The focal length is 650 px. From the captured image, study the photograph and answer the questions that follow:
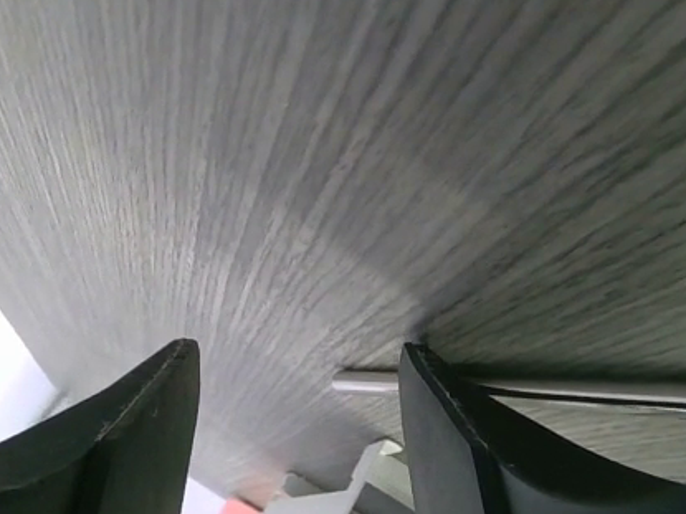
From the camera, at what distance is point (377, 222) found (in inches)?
4.58

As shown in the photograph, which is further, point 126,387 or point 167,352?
point 167,352

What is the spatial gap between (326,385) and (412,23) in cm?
14.7

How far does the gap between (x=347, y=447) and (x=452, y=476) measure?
16.7 cm

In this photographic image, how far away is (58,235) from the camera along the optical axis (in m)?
0.229

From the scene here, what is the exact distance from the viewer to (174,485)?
0.389 ft

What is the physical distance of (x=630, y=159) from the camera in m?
0.078

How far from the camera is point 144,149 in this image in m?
0.140

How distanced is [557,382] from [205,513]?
0.756 m

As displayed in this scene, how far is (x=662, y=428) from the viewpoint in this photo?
0.123 meters

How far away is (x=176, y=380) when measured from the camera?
0.119 metres

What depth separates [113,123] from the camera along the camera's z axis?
13.8 cm

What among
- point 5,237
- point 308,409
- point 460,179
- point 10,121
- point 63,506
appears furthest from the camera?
point 5,237

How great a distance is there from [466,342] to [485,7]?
0.079m

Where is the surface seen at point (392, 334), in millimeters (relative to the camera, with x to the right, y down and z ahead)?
(11, 18, 151)

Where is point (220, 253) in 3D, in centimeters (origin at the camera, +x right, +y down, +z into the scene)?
(-3.1, -0.1, 16.4)

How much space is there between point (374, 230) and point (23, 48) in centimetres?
8.2

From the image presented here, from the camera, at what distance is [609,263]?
0.094 m

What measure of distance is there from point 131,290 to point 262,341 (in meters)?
0.063

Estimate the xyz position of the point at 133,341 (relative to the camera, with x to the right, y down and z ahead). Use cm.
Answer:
(-10.2, 4.1, 30.8)

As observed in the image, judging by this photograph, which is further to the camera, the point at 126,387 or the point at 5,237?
the point at 5,237

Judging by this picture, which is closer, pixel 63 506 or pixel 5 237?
pixel 63 506

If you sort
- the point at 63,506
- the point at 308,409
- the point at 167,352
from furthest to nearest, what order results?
the point at 308,409, the point at 167,352, the point at 63,506
